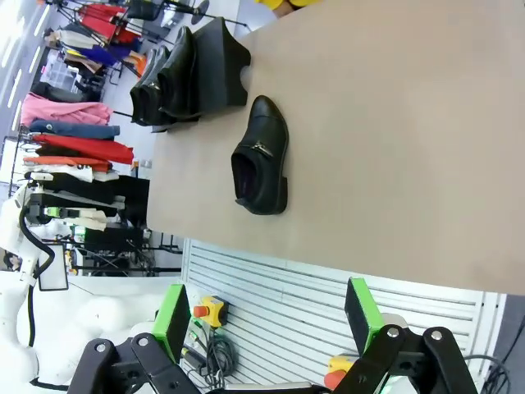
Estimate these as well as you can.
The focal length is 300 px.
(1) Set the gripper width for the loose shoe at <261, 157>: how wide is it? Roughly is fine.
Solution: Around 11 cm.
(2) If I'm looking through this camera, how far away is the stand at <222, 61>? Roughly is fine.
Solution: Around 68 cm.
